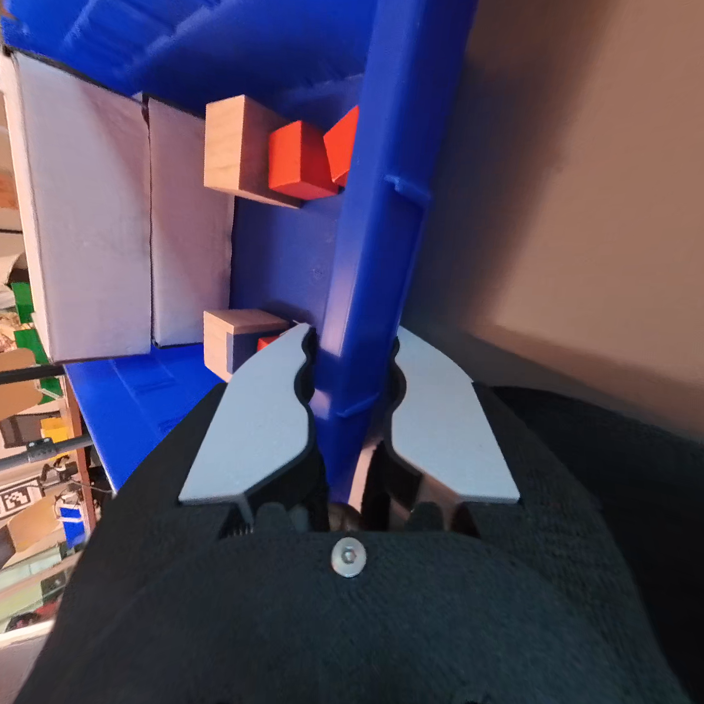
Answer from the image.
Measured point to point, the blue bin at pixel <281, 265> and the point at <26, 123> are 13.2cm apart.
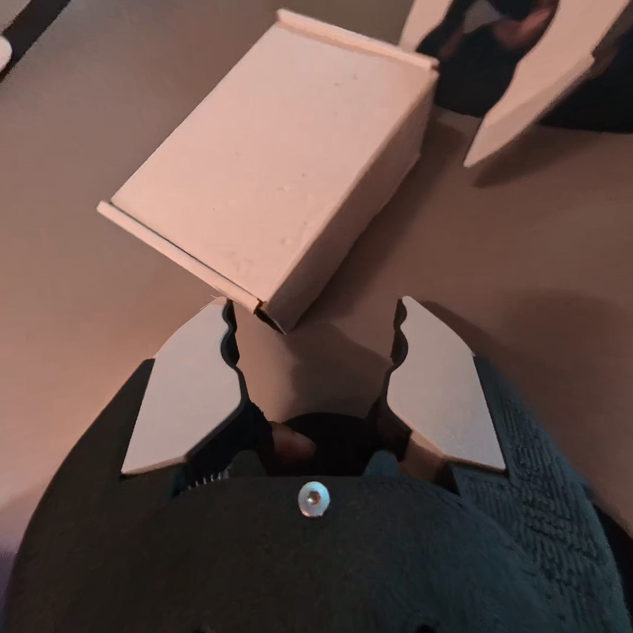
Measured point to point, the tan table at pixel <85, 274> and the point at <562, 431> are 30.6cm apart.
